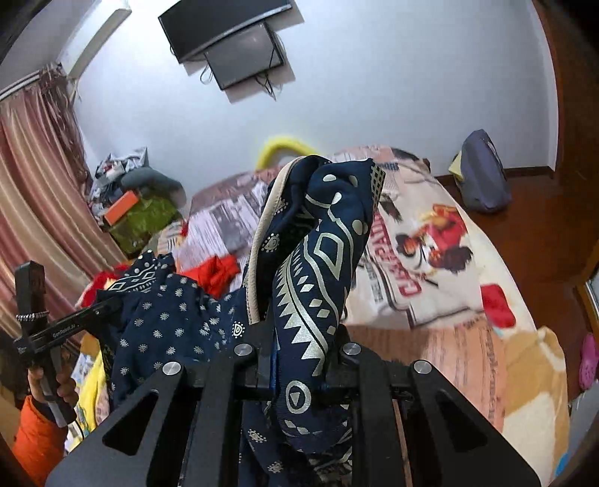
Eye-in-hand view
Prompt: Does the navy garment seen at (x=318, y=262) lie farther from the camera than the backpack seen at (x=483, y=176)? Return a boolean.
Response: false

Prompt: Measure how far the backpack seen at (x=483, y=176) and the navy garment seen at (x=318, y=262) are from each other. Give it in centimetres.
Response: distance from the backpack seen at (x=483, y=176) to the navy garment seen at (x=318, y=262) is roughly 135.2 cm

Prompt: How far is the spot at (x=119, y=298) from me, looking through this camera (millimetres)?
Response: From the lens, the spot at (x=119, y=298) is about 238 mm away.

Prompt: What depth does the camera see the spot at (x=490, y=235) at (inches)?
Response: The distance between the lens and the spot at (x=490, y=235) is 33.3 in.

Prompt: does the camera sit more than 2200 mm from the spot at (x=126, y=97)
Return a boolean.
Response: false

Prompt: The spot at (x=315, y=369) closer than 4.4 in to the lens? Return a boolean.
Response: true

